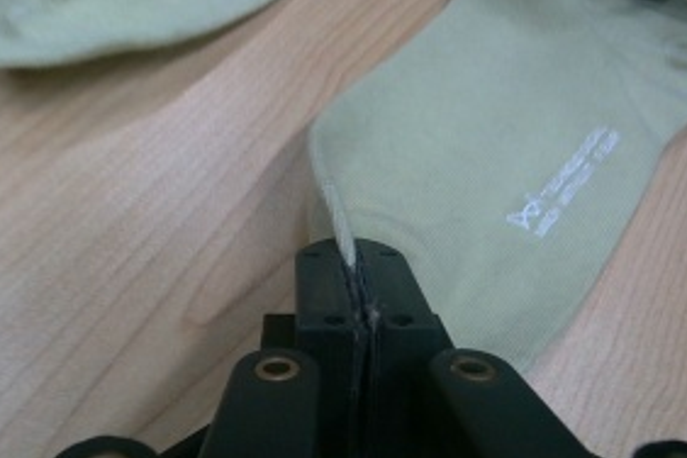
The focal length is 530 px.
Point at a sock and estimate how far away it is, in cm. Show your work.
Pixel: (486, 149)
Endpoints: (405, 47), (629, 216)
Size in pixels = sqrt((629 - 405)^2 + (216 - 47)^2) = 281 px
Real size: about 7.6 cm
Depth = focal length * real size / size in pixels = 530 * 7.6 / 281 = 14.3 cm
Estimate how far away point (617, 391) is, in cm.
12.2
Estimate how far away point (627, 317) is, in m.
0.13
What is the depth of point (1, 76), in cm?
12.6
